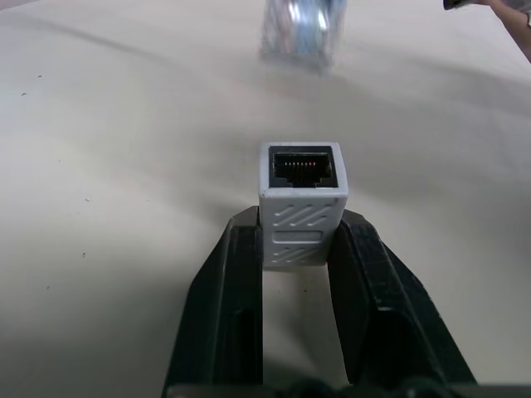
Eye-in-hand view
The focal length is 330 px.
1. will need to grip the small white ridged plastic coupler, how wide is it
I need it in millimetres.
20 millimetres
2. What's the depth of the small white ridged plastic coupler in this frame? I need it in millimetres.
77 millimetres
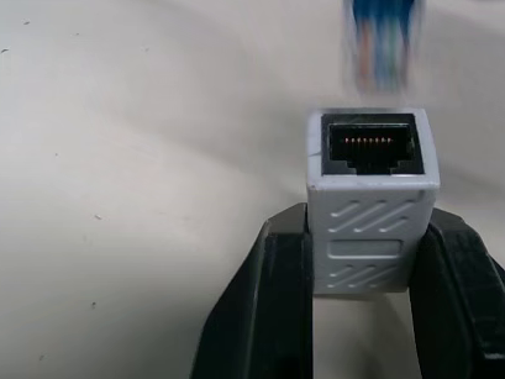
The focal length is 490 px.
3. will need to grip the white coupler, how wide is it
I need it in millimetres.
21 millimetres
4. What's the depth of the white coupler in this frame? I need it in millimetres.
78 millimetres
